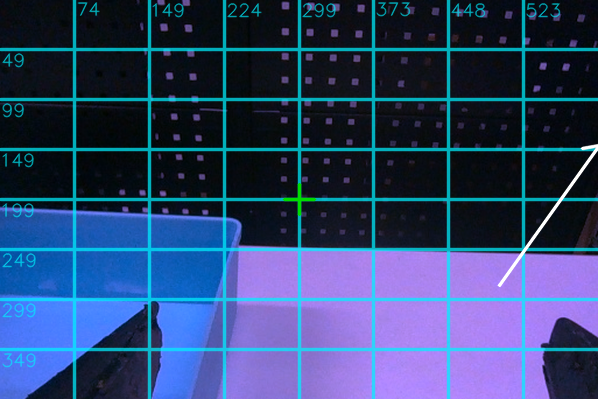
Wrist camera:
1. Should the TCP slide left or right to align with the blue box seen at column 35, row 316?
With the gripper as reference, the blue box seen at column 35, row 316 sits to the left.
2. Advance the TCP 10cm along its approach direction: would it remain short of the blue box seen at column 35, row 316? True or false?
true
